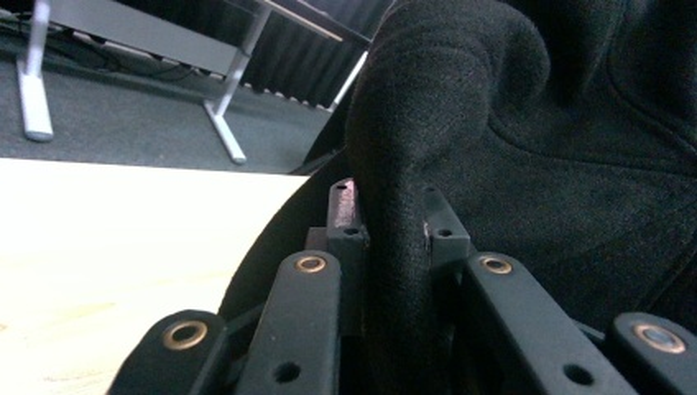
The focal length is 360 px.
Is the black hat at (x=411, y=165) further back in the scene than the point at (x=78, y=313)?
no

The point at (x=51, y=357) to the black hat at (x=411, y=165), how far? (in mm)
Roughly 328 millimeters in a straight line.

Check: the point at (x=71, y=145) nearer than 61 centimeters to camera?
no

